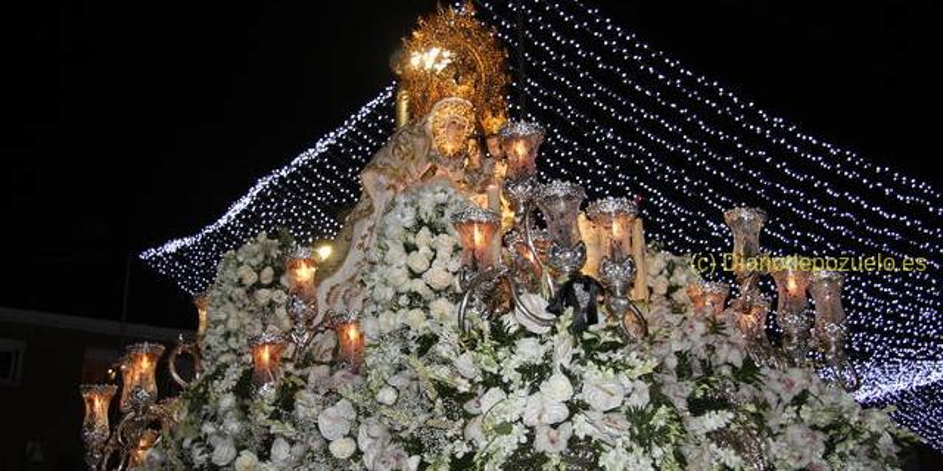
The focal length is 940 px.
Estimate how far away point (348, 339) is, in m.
5.469
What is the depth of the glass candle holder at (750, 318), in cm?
614.1
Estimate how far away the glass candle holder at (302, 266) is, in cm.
650.0
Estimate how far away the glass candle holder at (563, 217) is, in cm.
437.9
